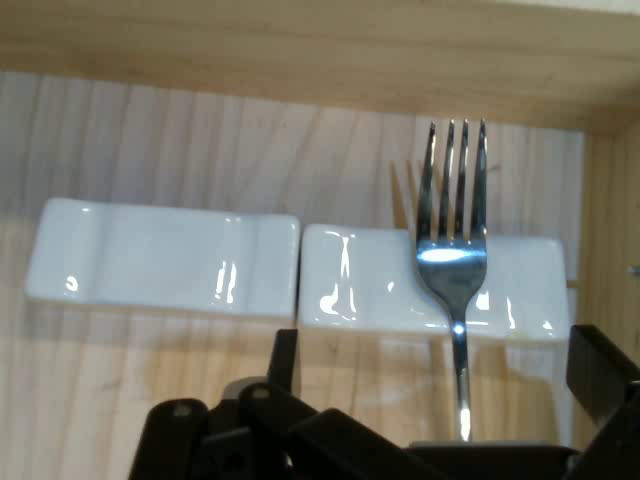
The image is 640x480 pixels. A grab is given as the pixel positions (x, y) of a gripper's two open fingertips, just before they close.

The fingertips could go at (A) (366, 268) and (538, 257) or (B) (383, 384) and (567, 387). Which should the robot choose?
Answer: A

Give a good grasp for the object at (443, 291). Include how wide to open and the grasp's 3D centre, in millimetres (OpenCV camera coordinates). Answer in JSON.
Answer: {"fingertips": [[364, 261], [538, 246]], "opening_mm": 68, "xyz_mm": [51, 6, 236]}

